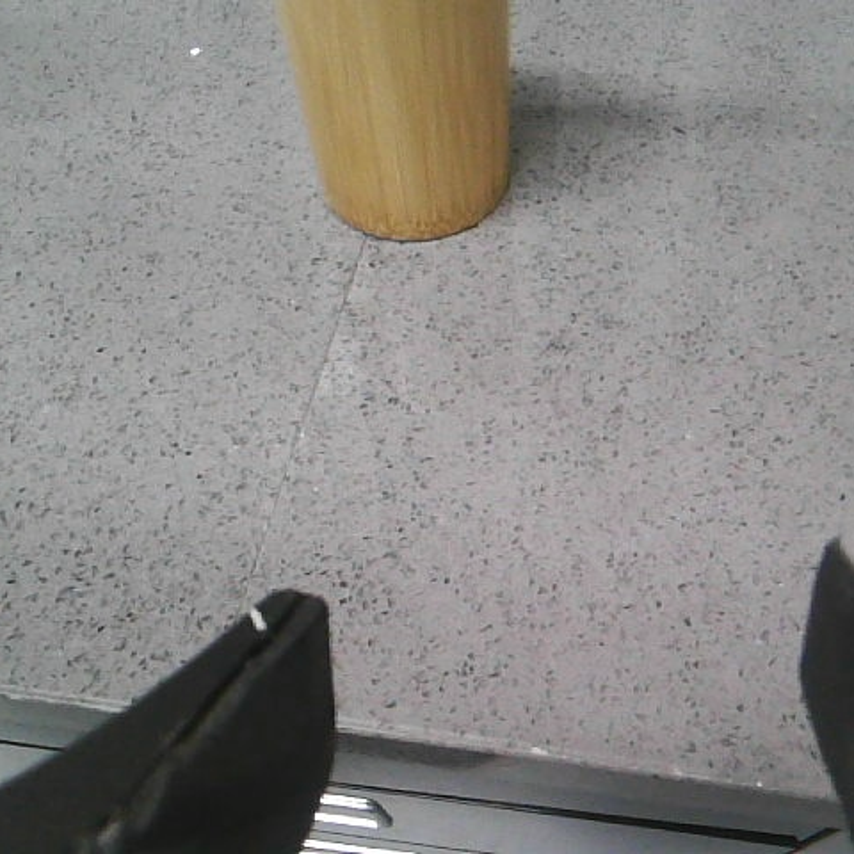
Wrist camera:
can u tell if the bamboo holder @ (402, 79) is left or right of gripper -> left
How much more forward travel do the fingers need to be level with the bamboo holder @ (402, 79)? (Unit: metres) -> 0.213m
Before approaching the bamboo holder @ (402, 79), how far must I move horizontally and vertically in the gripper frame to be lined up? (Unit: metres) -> 0.052m left; 0.070m up
